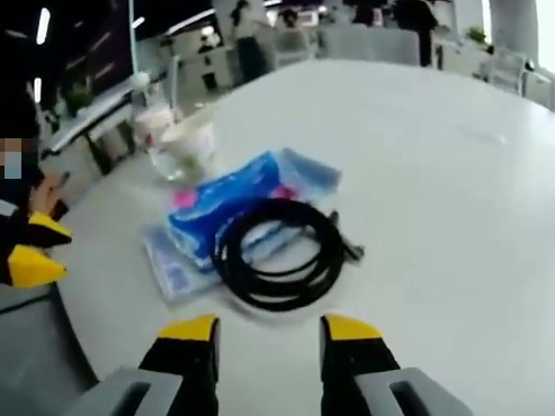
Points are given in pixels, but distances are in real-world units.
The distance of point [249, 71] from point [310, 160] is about 3.491 m.
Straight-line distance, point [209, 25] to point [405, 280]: 4.580 m.
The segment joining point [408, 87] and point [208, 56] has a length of 3.952 m.
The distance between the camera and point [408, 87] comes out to 0.513 m.
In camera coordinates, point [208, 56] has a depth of 3.373 m.
